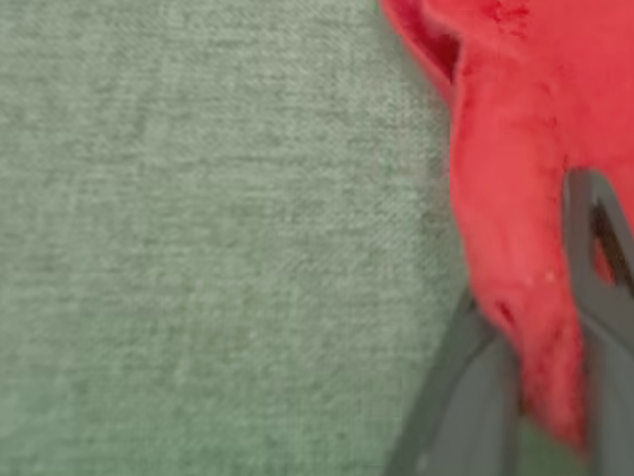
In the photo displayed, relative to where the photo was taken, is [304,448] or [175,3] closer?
[304,448]

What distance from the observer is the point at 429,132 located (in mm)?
105

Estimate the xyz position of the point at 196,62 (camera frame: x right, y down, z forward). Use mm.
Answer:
(-17, -26, 113)

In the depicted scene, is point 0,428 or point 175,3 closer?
point 0,428

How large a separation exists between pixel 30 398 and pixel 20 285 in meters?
0.014

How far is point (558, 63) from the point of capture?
0.107 metres

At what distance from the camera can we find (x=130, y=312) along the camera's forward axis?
0.324 feet

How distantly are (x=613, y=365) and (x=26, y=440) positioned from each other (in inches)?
2.59

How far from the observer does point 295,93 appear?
11.0cm

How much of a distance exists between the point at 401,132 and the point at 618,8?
0.045 meters

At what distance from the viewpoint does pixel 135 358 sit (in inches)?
3.80

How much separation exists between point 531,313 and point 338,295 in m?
0.028

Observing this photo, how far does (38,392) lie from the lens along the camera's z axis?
96 mm

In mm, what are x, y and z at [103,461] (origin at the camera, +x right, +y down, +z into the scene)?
(-23, 25, 92)

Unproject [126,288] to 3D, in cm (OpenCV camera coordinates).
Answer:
(-2.2, 0.6, 10.0)

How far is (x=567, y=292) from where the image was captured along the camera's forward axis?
3.08 inches

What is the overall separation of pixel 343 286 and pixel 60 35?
57 millimetres

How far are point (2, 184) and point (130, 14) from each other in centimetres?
3.1

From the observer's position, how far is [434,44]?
11.1 centimetres

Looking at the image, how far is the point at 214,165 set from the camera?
10.6cm
